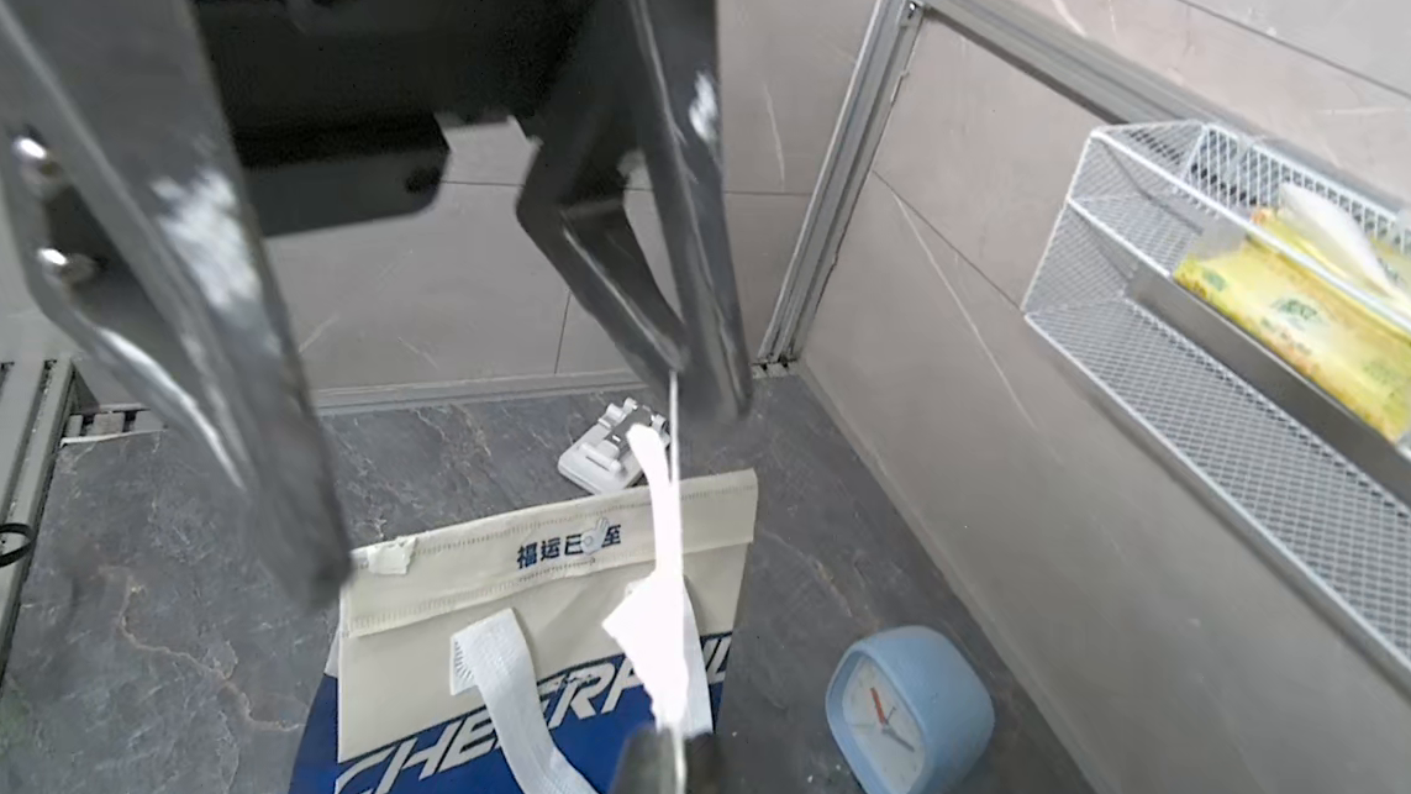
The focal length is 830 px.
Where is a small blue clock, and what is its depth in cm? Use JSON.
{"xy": [910, 711], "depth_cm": 52.6}
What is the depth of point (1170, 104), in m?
0.56
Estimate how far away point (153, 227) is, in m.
0.10
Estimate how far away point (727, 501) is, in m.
0.40
